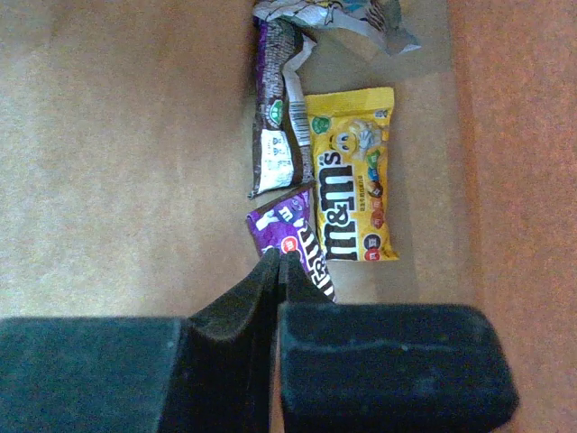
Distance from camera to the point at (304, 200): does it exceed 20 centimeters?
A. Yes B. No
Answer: A
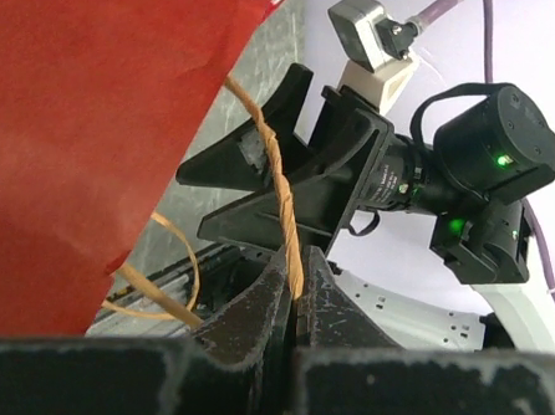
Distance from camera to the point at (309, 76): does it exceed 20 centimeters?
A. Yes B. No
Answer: A
